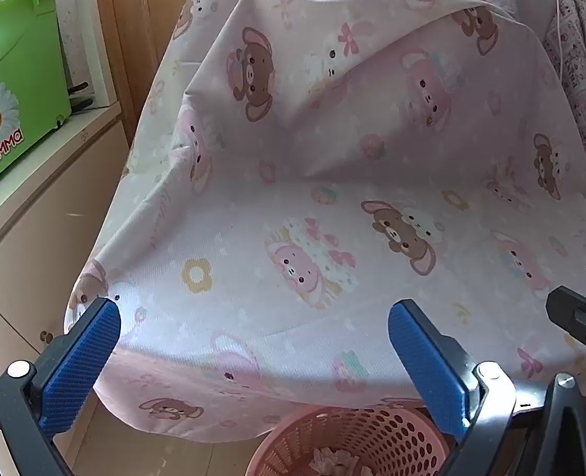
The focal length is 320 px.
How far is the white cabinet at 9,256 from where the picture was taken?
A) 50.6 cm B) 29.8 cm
B) 29.8 cm
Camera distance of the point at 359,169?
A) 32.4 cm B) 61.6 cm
A) 32.4 cm
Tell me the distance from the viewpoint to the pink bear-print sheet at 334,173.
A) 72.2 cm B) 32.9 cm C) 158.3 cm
B) 32.9 cm
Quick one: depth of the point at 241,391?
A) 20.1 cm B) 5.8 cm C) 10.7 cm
A) 20.1 cm
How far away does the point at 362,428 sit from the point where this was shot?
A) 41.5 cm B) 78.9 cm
A) 41.5 cm
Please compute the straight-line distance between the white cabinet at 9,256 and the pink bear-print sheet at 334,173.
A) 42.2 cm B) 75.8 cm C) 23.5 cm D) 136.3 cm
A) 42.2 cm
